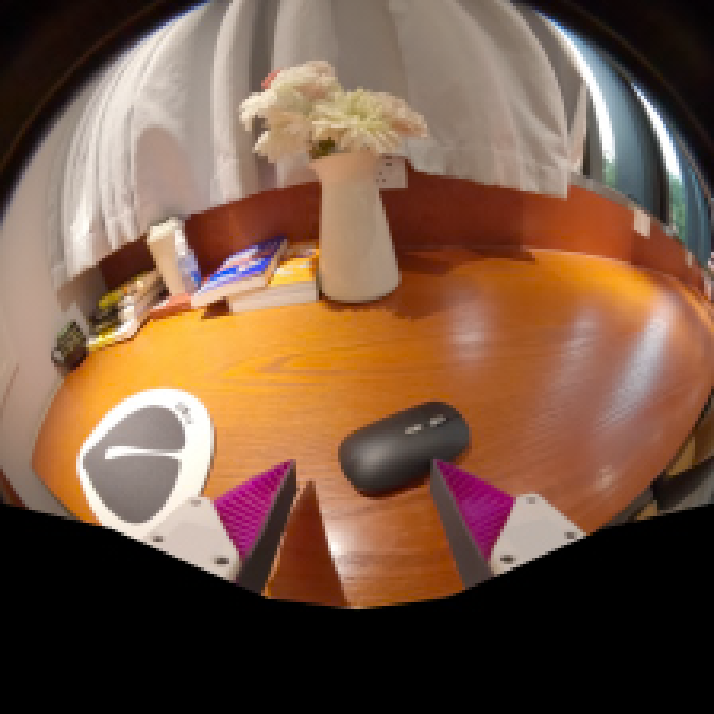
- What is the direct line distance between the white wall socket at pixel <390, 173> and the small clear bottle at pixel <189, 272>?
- 42.4cm
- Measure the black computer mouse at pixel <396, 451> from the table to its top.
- 3.1cm
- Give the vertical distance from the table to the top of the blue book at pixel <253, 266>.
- 6.3cm
